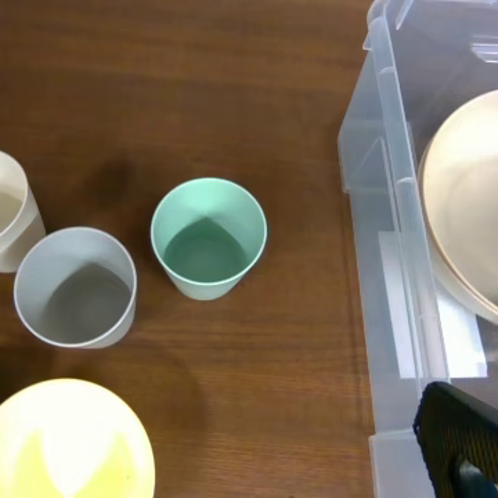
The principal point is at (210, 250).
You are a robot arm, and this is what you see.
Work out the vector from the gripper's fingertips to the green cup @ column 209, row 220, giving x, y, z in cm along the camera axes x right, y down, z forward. (0.1, -5.8, 26.8)
